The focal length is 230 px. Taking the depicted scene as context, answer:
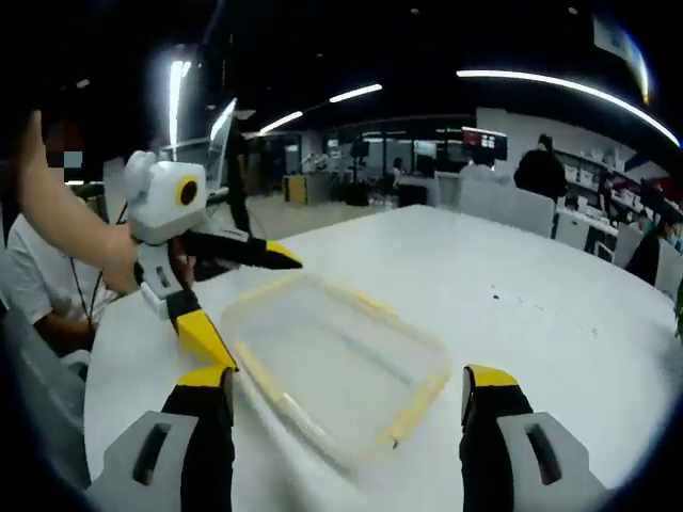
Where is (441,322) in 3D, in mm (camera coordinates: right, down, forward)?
(125, 77, 265)

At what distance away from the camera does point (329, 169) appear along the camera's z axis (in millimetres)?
4784

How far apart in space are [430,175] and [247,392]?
15.647 ft

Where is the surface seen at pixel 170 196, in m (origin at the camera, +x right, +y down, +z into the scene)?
(-0.137, -0.052, 0.135)

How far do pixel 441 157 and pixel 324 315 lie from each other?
4767mm

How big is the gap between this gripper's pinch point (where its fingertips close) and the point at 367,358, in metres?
0.10

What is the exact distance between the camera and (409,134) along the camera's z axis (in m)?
4.12

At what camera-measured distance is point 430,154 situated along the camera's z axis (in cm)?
405.6

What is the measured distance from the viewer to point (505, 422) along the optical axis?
1.86 inches

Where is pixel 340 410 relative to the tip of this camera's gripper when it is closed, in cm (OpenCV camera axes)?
(-1.4, 7.2, 3.8)

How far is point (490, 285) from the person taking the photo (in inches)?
13.34

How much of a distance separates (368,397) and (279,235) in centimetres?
299.0

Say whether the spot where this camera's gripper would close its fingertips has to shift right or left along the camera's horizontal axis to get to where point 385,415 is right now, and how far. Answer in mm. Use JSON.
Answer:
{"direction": "right", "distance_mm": 24}

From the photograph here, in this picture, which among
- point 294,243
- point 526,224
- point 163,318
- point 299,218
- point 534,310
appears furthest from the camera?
point 299,218

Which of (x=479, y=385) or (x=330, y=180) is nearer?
(x=479, y=385)

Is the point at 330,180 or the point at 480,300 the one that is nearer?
the point at 480,300

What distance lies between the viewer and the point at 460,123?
3692 mm

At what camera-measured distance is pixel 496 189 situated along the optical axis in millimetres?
767

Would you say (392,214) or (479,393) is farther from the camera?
(392,214)

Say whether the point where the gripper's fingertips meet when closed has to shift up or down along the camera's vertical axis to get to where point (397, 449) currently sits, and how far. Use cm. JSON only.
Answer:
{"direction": "down", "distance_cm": 8.9}

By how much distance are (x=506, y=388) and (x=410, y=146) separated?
4.99 meters

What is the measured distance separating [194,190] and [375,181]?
481.3cm

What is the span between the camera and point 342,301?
319 millimetres

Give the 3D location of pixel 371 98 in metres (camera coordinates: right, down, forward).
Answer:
(0.625, -3.642, 4.040)

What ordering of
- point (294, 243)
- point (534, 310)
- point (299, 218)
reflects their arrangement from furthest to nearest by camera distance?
point (299, 218)
point (294, 243)
point (534, 310)

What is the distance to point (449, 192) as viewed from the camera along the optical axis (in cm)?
165.3

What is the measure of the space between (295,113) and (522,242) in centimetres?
530.3
